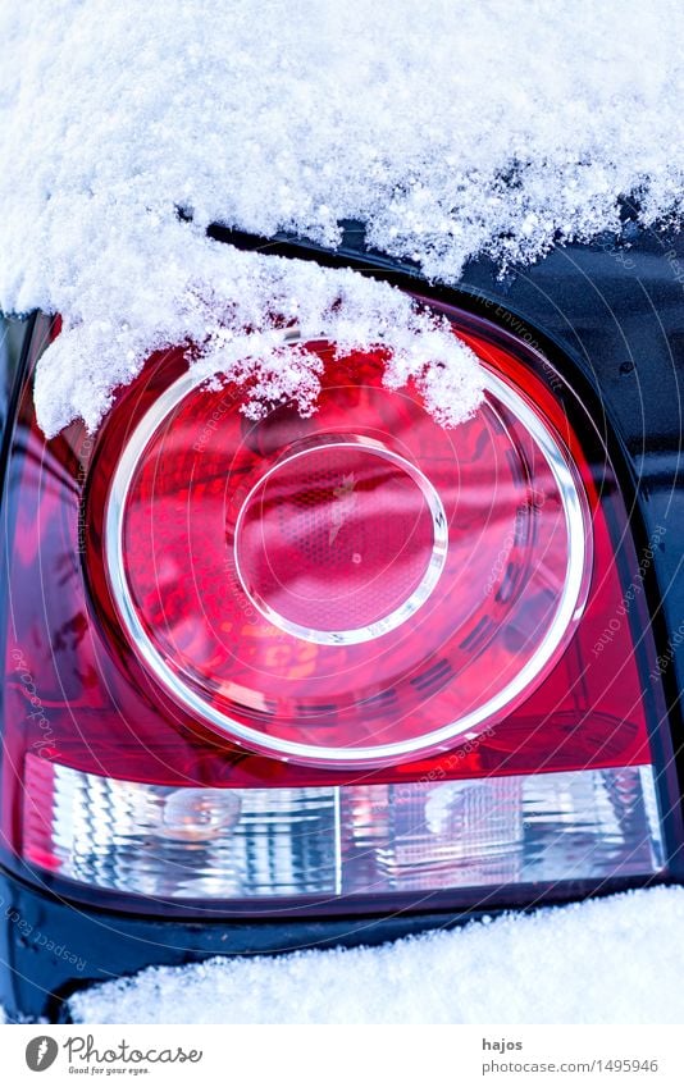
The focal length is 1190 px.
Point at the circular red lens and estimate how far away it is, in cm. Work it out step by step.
Pixel: (345, 563)
Edge pixels: (106, 552), (583, 575)
Span in the image = √((583 − 106)² + (575 − 552)²) = 478 px
Actual span ≈ 17.8 cm
Distance = focal length × actual span / span in the image = 1190 × 17.8 / 478 = 44.3 cm
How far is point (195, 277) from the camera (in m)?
0.44
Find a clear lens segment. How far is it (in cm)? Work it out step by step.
Pixel: (340, 836)
Edge pixels: (27, 836), (657, 831)
Span in the image = √((657 − 27)² + (836 − 831)²) = 630 px
Actual span ≈ 24.6 cm
Distance = focal length × actual span / span in the image = 1190 × 24.6 / 630 = 46.5 cm
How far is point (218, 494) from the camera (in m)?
0.44
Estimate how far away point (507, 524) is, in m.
0.45
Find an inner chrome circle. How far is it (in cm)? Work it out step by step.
Pixel: (340, 542)
Edge pixels: (240, 580), (439, 501)
Span in the image = √((439 − 240)² + (580 − 501)²) = 214 px
Actual span ≈ 7.9 cm
Distance = focal length × actual span / span in the image = 1190 × 7.9 / 214 = 43.9 cm
